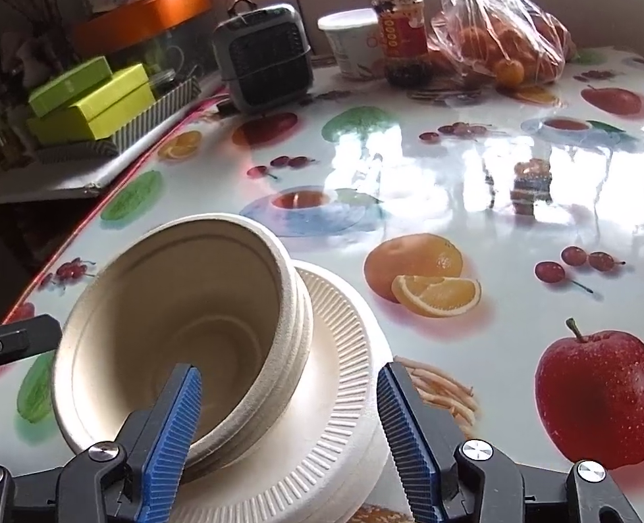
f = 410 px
Q: Estimate, in the real 3D scene, the distance from the spot at [130, 212] to the spot at [48, 32]. In cm, please. Number only.
A: 77.6
Q: From the camera, how far is the spot at [221, 250]? In cm, please. Number only.
A: 19.4
Q: which is deeper the spot at [324, 41] or the spot at [430, 209]
A: spot at [324, 41]
Q: The spot at [48, 32] is how far from the camera? In cm, please. Number only.
A: 72.3
Q: Which sits closer to the camera, the spot at [450, 38] or the spot at [130, 212], in this frame?
A: spot at [130, 212]
Q: distance from camera to the spot at [483, 248]? In cm, please. Number only.
A: 25.7
Q: Find the real distance, not the image one, between the spot at [324, 41] and the spot at [221, 250]. In cm, please. Number only.
A: 67.3
Q: how far the spot at [430, 209] from the spot at [483, 248]
In cm, please. Number only.
A: 5.6
